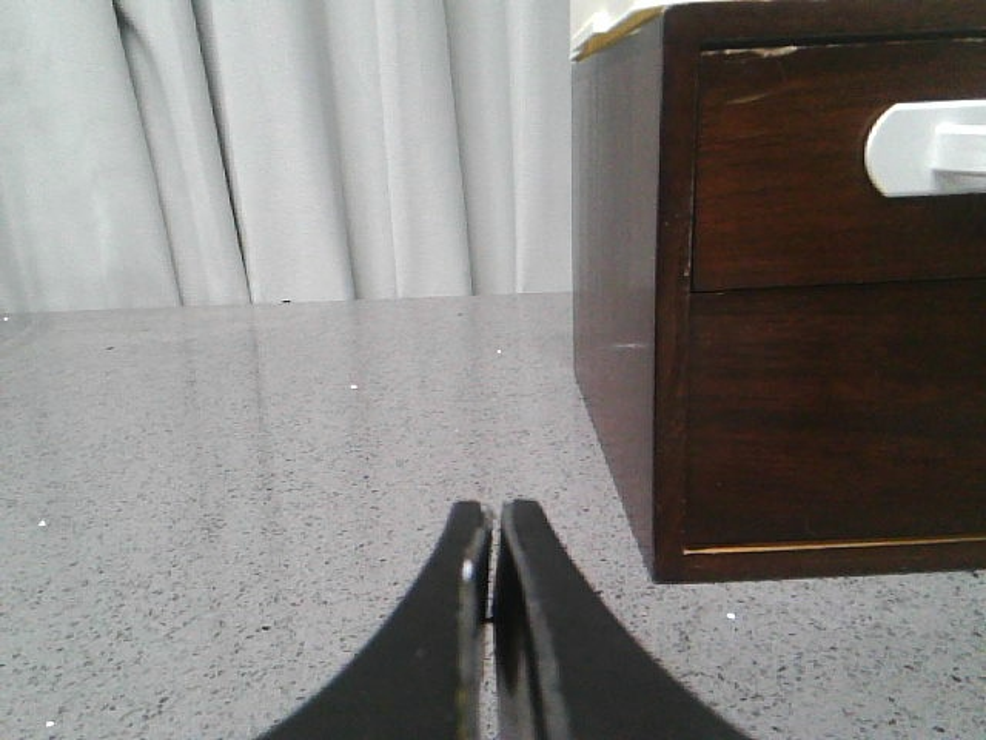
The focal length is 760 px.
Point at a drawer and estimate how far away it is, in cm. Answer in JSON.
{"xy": [792, 211], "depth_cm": 26.0}
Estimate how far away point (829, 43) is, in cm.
24.8
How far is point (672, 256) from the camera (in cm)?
26.4
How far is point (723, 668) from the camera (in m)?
0.256
